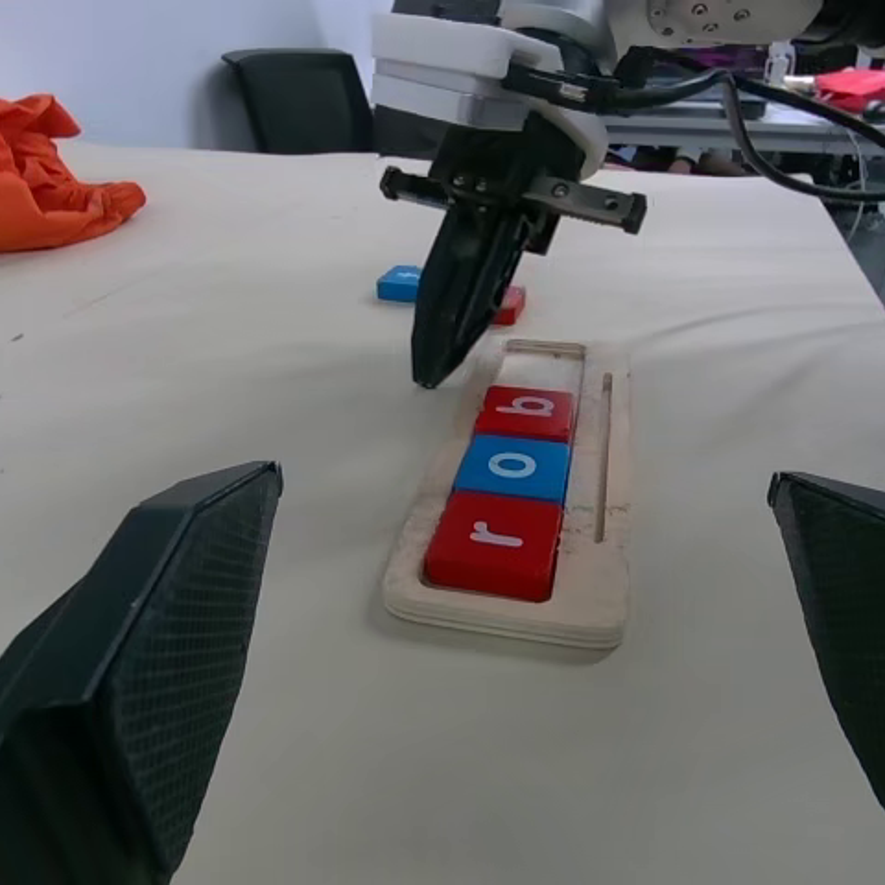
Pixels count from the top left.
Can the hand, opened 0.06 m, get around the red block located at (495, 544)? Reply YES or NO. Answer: YES
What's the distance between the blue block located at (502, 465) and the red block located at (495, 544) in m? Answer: roughly 0.037 m
